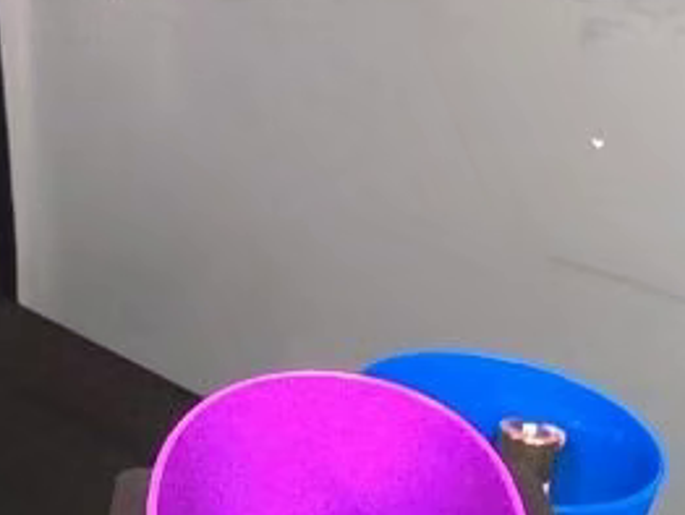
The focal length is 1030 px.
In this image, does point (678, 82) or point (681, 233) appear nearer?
point (678, 82)

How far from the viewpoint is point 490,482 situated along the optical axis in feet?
0.524

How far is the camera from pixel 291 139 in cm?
76.8

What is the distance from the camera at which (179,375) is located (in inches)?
38.08

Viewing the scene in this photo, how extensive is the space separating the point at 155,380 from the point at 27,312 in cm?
9.0

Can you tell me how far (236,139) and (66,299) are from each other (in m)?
0.313

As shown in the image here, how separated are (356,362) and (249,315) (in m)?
0.105

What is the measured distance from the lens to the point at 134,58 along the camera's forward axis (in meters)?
0.814

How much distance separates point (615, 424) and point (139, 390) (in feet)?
1.005

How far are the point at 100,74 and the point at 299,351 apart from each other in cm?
28.5

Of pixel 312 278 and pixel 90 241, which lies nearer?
pixel 312 278

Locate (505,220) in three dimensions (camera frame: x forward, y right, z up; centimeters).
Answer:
(70.4, 10.8, 2.6)

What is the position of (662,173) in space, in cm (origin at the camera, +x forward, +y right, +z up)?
(63.2, 19.0, 5.1)

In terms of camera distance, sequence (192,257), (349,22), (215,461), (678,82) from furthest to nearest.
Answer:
(192,257) > (349,22) > (678,82) > (215,461)

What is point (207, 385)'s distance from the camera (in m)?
0.953

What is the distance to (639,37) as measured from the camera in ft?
1.968

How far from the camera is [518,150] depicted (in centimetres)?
67.3

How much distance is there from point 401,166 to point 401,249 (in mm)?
67

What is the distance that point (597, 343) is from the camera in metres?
0.710

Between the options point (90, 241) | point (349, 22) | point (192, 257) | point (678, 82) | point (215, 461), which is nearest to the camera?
point (215, 461)

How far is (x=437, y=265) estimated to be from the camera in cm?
75.0

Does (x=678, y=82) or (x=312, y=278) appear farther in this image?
(x=312, y=278)

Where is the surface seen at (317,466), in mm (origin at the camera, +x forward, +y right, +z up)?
(174, -4, -34)
